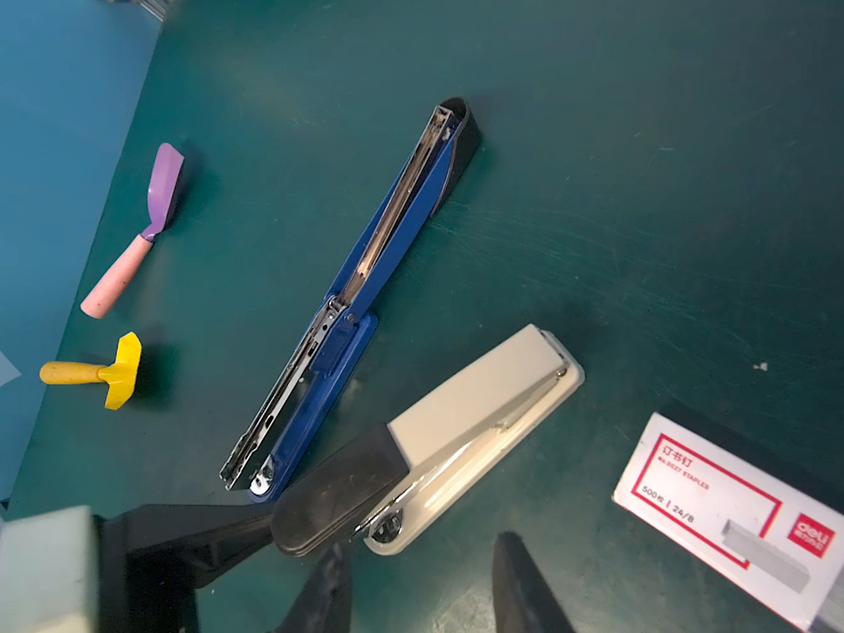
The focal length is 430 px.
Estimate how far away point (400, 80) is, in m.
0.337
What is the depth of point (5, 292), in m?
0.572
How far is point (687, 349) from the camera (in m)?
0.192
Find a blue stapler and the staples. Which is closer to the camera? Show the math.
Blue stapler: at (380, 258), depth ≈ 27.4 cm
Staples: at (729, 512), depth ≈ 16.2 cm
Depths: 16.2 < 27.4
Closer: staples
